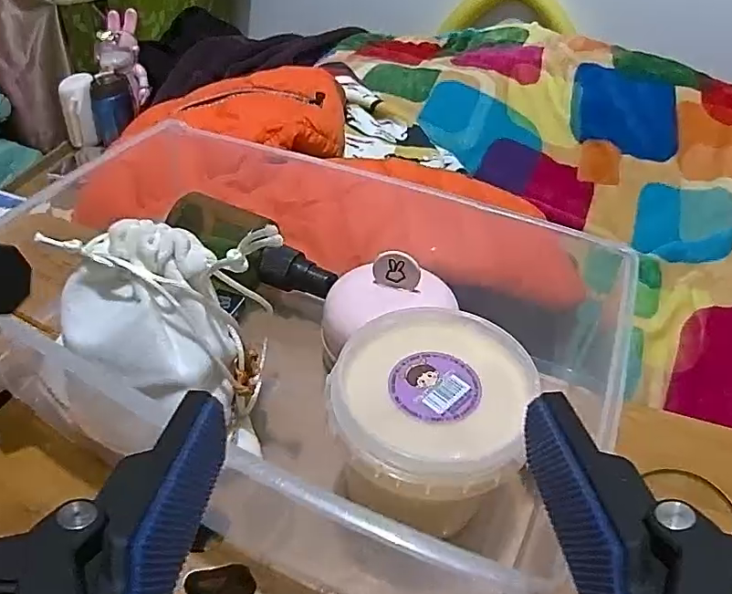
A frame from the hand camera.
[INFO] depth of the colourful quilt at (701, 169) (centimetres): 57.6
[INFO] more distant: the spot at (421, 2) or the lidded tub at (432, 392): spot at (421, 2)
[INFO] estimated 3D distance, the colourful quilt at (701, 169) to the lidded tub at (432, 392) (centimetres): 58.3
[INFO] the spot at (80, 120) rearward offset from the spot at (99, 400) (centimetres): 83.4
[INFO] the spot at (148, 198) depth estimate (centimetres): 29.7
[INFO] Euclidean distance the spot at (214, 91) to the spot at (99, 400) (centimetres): 39.2
[INFO] depth of the spot at (313, 472) (centimetres): 21.8
[INFO] depth at the spot at (169, 52) (centimetres): 106.1
